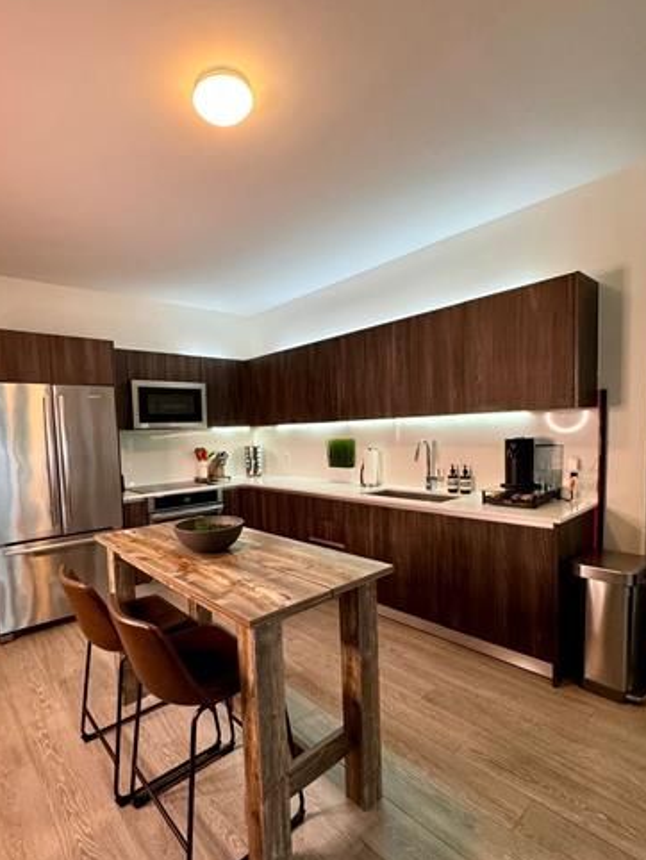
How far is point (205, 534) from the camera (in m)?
1.93
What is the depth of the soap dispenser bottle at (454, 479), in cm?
335.5
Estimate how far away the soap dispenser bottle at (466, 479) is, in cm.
328.9
